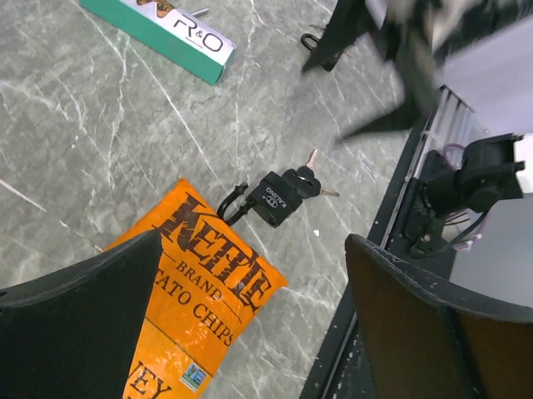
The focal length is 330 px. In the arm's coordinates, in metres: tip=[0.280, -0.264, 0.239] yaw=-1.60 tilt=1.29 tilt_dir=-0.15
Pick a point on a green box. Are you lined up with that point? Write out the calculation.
Green box: pixel (165, 28)
Going straight down, the gripper lands at: (179, 288)
Error right in the image ≈ -0.055 m
Error up in the image ≈ 0.298 m
Image right, in the arm's axes = (cos(yaw), sin(yaw)) = (cos(-1.60), sin(-1.60)) = (-0.029, -1.000)
Image up, in the arm's axes = (-sin(yaw), cos(yaw)) = (1.000, -0.029)
Move = error right × image right + error up × image up = -0.055 × (-0.029, -1.000) + 0.298 × (1.000, -0.029) = (0.300, 0.046) m
New position = tip + move = (0.280, -0.264) + (0.300, 0.046) = (0.580, -0.218) m
Length of the move = √(0.300² + 0.046²) = 0.304 m
Lined up (within 0.02 m)? 0.304 ≥ 0.02, so no
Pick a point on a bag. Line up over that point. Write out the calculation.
Bag: pixel (213, 284)
Going straight down, the gripper lands at: (179, 288)
Error right in the image ≈ 0.032 m
Error up in the image ≈ 0.005 m
Image right, in the arm's axes = (cos(yaw), sin(yaw)) = (cos(-1.60), sin(-1.60)) = (-0.029, -1.000)
Image up, in the arm's axes = (-sin(yaw), cos(yaw)) = (1.000, -0.029)
Move = error right × image right + error up × image up = 0.032 × (-0.029, -1.000) + 0.005 × (1.000, -0.029) = (0.004, -0.032) m
New position = tip + move = (0.280, -0.264) + (0.004, -0.032) = (0.284, -0.296) m
Length of the move = √(0.004² + (-0.032)²) = 0.032 m
Lined up before the move (within 0.02 m)? 0.032 ≥ 0.02, so no
